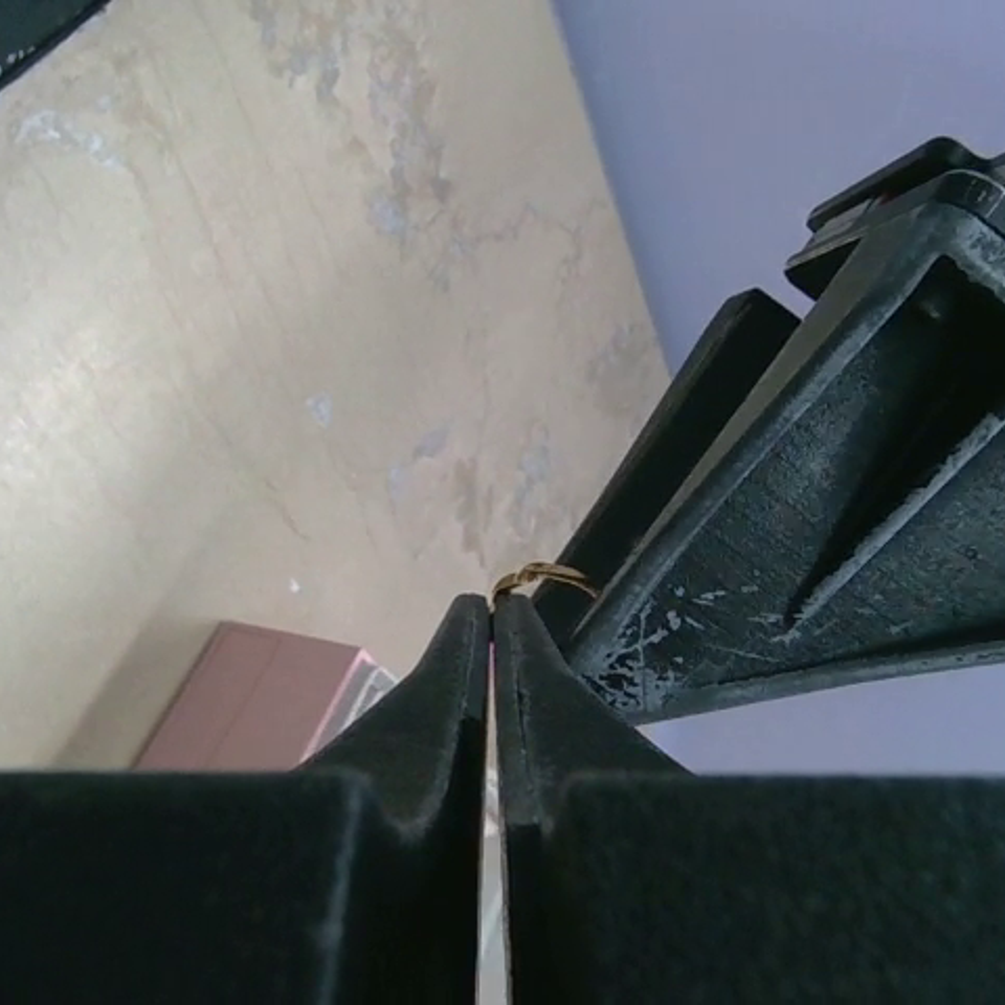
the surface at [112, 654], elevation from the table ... 0.000 m.
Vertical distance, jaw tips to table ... 0.224 m.
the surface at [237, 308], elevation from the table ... 0.000 m.
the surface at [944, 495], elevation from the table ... 0.288 m.
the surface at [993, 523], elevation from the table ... 0.294 m.
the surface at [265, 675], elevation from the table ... 0.040 m.
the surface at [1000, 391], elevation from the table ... 0.294 m.
